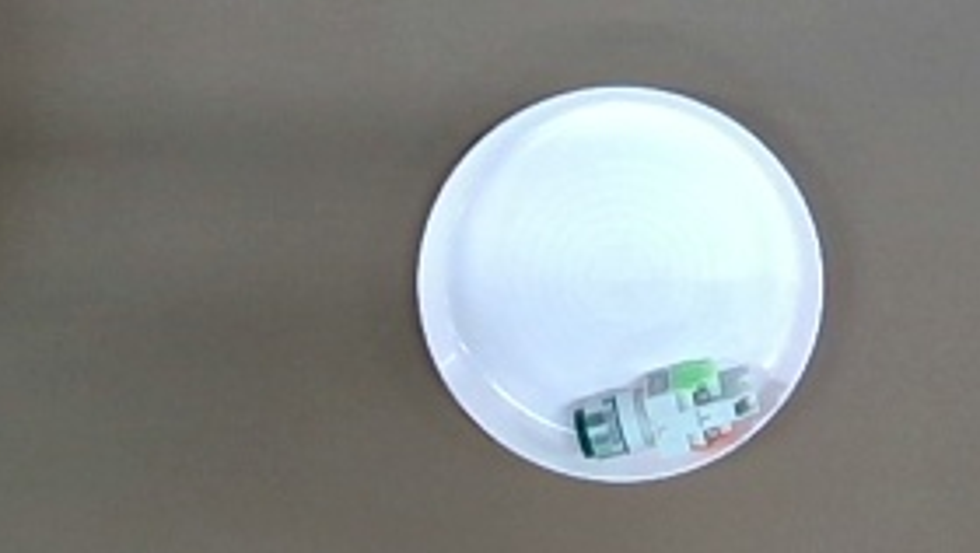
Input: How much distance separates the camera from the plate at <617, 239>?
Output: The depth is 628 millimetres.
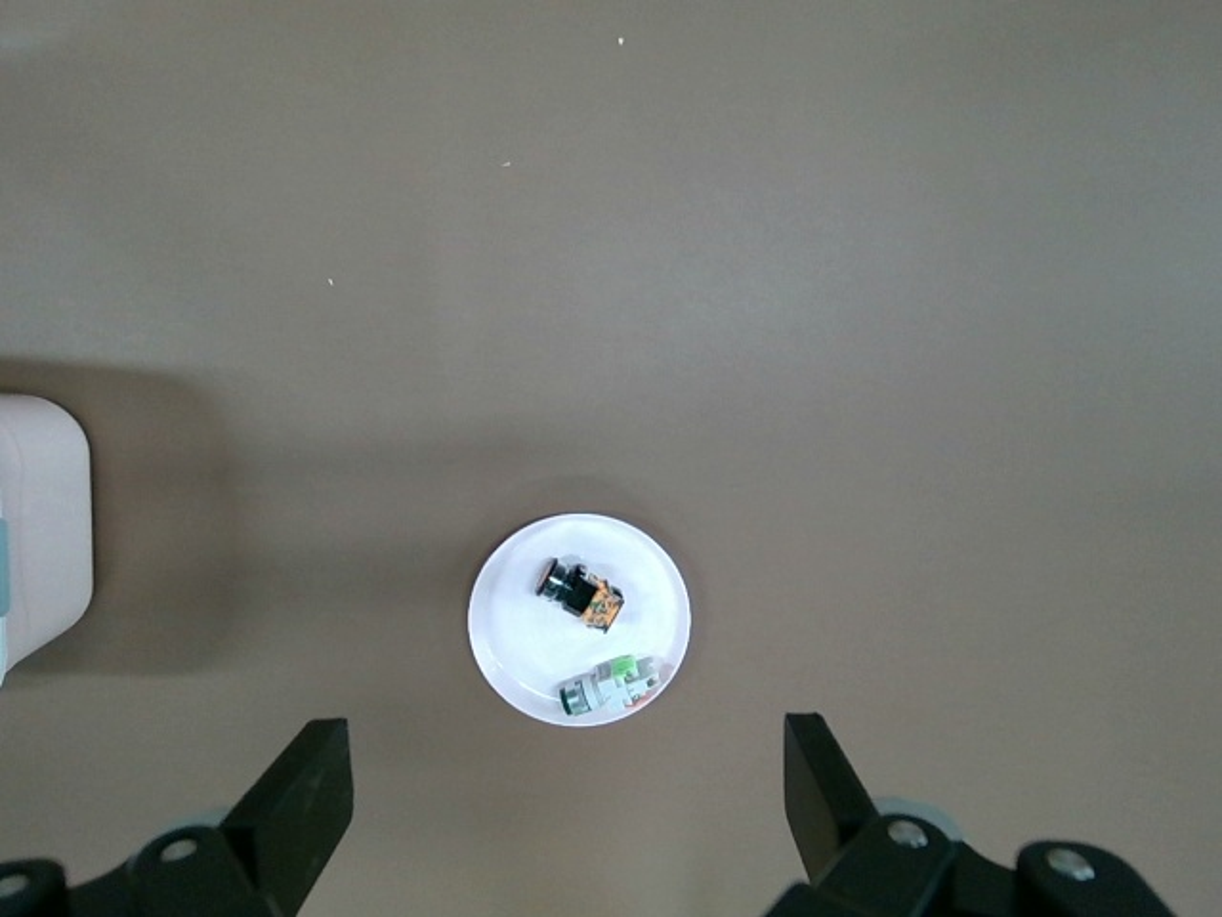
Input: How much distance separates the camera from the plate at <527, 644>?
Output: The depth is 629 millimetres.
